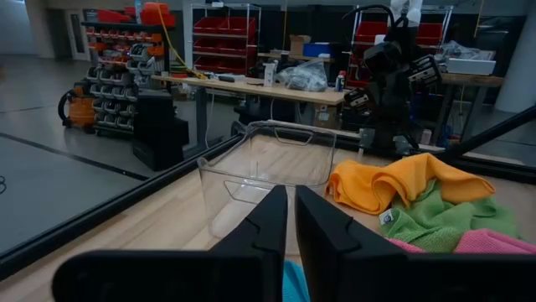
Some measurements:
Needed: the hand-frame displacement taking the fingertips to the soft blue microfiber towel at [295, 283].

Right 0.01 meters / down 0.16 meters / forward 0.11 meters

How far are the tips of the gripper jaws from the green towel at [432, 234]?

Around 0.24 meters

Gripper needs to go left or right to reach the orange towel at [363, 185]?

Right

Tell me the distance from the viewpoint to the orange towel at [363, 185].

Around 0.48 meters

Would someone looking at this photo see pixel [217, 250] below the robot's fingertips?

Yes

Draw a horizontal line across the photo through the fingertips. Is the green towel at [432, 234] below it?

Yes

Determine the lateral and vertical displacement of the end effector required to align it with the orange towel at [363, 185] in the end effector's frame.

Right 0.15 meters / down 0.16 meters

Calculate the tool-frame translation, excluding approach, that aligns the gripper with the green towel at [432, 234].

Right 0.16 meters / down 0.12 meters

